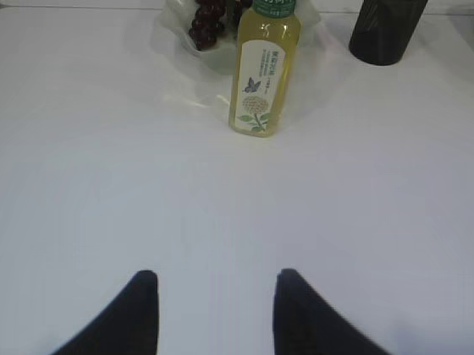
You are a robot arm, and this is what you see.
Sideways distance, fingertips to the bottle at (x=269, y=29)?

5.3 cm right

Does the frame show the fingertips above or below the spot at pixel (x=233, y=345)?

Above

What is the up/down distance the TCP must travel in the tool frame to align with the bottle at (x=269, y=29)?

7.2 cm up

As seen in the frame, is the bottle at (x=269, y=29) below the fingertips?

Nope

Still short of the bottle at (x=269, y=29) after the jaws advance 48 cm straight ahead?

Nope

